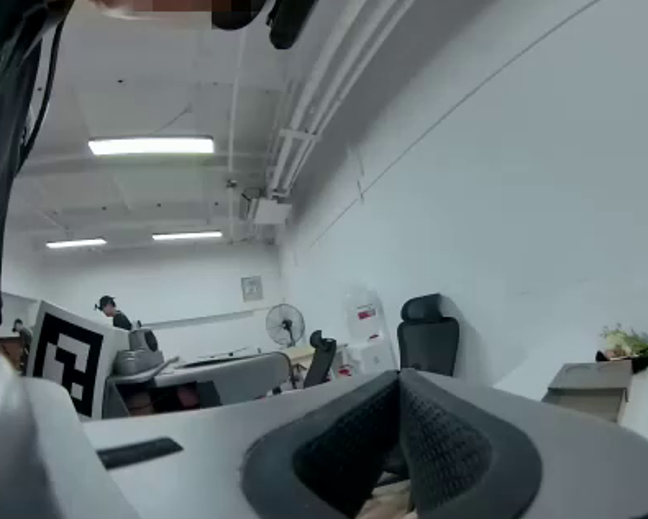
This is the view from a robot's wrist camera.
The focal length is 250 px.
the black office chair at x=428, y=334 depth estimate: 1.40 metres
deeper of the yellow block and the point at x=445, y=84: can't see any yellow block
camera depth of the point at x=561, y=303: 0.72 metres
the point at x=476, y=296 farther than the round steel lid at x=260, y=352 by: no round steel lid in this image
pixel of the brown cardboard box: x=593, y=390
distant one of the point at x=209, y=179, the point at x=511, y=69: the point at x=209, y=179
